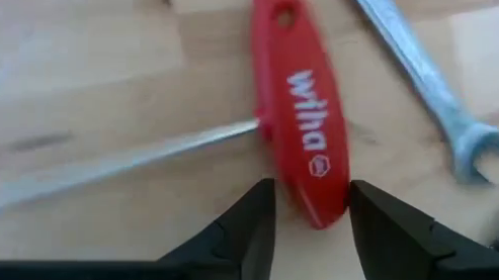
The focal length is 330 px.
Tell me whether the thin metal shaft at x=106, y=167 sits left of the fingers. yes
